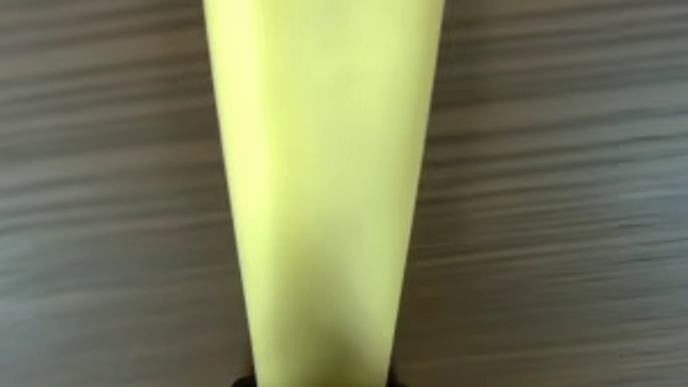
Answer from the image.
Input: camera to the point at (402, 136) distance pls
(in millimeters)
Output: 71 mm
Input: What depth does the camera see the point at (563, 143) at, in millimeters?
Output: 80 mm
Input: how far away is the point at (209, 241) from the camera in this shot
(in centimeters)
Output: 9 cm
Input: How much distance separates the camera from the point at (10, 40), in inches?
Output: 3 in
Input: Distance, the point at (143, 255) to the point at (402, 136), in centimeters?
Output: 4 cm
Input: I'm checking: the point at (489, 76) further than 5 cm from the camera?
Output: yes
